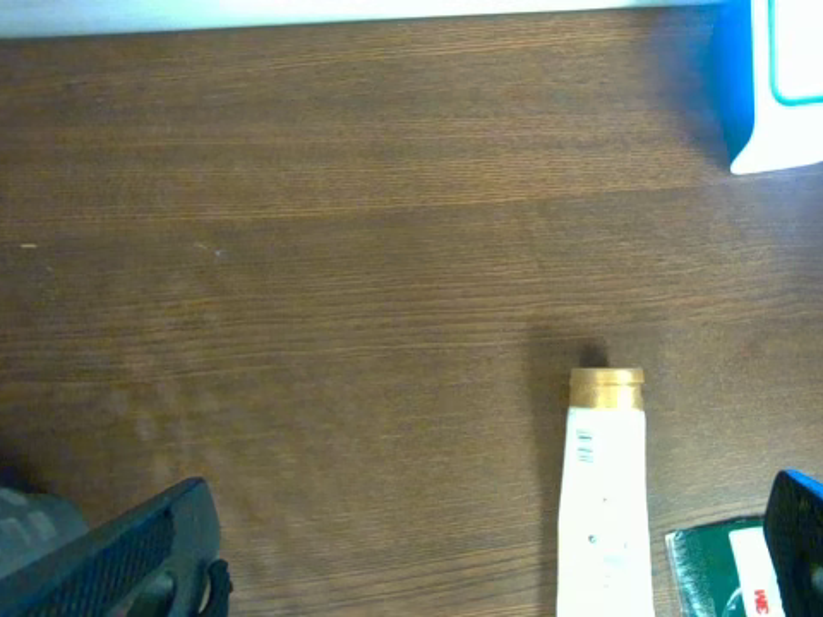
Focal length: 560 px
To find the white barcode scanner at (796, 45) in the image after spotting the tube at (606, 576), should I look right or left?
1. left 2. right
2
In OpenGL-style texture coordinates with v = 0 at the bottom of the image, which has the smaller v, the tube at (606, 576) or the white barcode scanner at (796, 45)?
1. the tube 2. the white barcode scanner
1
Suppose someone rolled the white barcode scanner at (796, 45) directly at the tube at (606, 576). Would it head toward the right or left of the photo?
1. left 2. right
1
